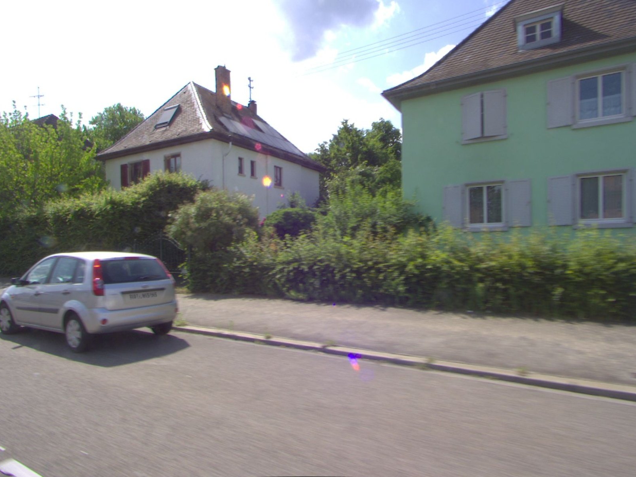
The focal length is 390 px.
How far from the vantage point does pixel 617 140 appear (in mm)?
11926

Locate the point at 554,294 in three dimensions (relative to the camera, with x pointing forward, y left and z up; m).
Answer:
(7.85, -4.65, -1.06)

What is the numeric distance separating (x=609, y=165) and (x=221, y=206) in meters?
12.0

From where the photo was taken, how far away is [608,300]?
7.38m

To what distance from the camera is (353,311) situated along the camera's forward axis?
8.60 meters

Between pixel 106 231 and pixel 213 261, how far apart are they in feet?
19.3

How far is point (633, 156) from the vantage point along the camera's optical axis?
11.7 metres

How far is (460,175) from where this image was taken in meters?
14.1

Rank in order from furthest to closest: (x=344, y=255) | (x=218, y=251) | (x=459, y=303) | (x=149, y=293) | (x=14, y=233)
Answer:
1. (x=14, y=233)
2. (x=218, y=251)
3. (x=344, y=255)
4. (x=459, y=303)
5. (x=149, y=293)

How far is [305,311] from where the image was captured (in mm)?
8620

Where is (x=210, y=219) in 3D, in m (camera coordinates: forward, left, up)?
(12.46, 3.46, 0.59)

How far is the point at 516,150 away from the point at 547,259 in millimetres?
6441

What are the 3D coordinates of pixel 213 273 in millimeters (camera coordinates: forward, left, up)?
(11985, 3250, -1041)

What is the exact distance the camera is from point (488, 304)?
8365 millimetres

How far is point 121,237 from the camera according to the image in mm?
15037

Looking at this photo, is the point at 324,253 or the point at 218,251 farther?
the point at 218,251

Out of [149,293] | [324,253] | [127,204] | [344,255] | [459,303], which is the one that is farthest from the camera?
[127,204]

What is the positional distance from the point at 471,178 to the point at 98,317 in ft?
40.5

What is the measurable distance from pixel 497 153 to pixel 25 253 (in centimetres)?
2051

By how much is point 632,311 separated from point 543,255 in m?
1.66

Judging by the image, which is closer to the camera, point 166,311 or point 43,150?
point 166,311

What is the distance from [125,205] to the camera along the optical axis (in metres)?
15.3

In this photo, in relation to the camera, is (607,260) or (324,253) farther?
(324,253)
